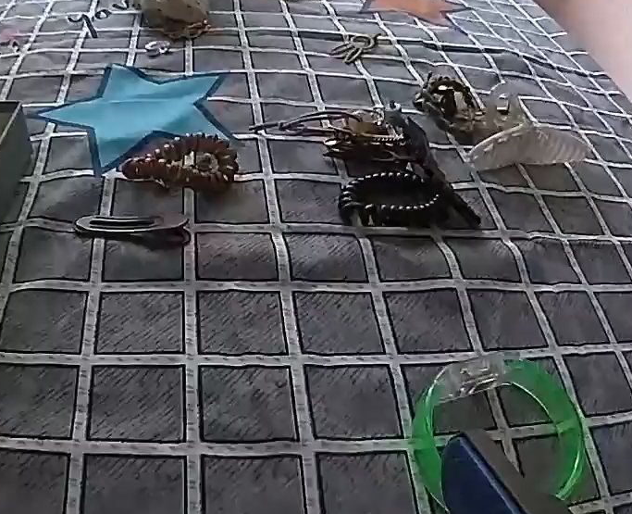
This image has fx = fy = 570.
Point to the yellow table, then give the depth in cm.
I don't see any yellow table in this image.

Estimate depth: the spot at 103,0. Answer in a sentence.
From where the picture was taken, the spot at 103,0 is about 46.1 centimeters away.

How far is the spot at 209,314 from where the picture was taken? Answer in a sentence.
The spot at 209,314 sits 24.1 centimeters from the camera.

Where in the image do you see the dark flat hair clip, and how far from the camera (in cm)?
134,227, 26.2 centimeters

